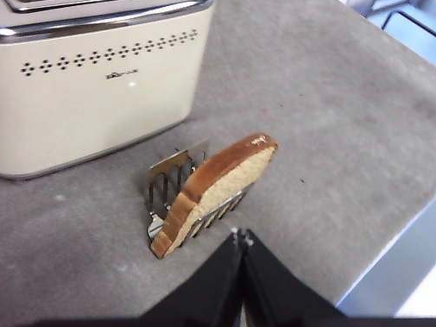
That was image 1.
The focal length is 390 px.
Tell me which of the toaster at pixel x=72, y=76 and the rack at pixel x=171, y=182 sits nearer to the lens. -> The closer one is the toaster.
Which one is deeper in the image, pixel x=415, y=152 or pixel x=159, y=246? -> It's pixel x=415, y=152.
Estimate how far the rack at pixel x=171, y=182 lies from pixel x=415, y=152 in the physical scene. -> Approximately 0.390 metres.
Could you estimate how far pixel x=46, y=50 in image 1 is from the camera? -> Roughly 0.308 metres.
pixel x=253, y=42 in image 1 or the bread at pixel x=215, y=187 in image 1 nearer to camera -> The bread at pixel x=215, y=187 in image 1 is in front.
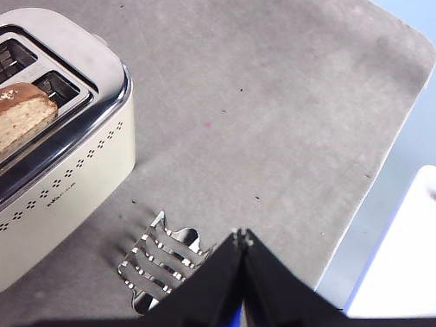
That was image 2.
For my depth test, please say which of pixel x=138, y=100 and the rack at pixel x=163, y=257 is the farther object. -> Pixel x=138, y=100 is more distant.
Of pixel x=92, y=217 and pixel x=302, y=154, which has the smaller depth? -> It looks like pixel x=92, y=217 is nearer.
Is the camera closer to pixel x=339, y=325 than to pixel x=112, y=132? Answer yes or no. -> Yes
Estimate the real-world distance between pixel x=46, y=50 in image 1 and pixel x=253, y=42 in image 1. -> roughly 0.459 metres
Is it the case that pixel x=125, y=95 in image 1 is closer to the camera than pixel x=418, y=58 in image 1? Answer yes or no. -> Yes
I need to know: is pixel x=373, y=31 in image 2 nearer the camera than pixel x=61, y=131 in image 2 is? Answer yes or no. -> No
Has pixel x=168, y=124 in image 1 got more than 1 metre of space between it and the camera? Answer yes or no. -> No
